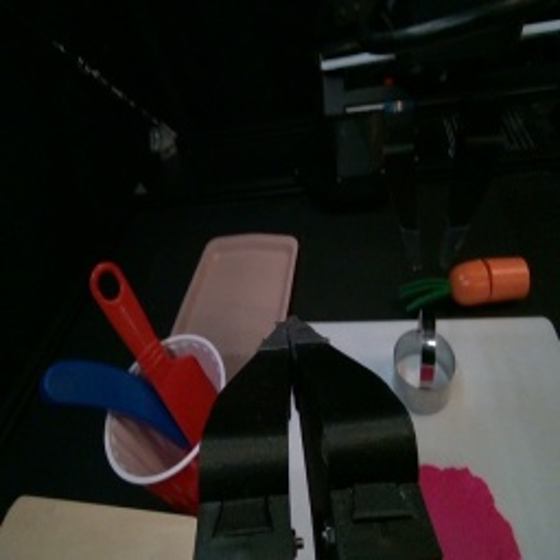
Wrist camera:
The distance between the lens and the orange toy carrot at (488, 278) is 36.0 centimetres.
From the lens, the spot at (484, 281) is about 36.0 centimetres away.
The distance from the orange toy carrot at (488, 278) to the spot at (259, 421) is 36.1 centimetres.
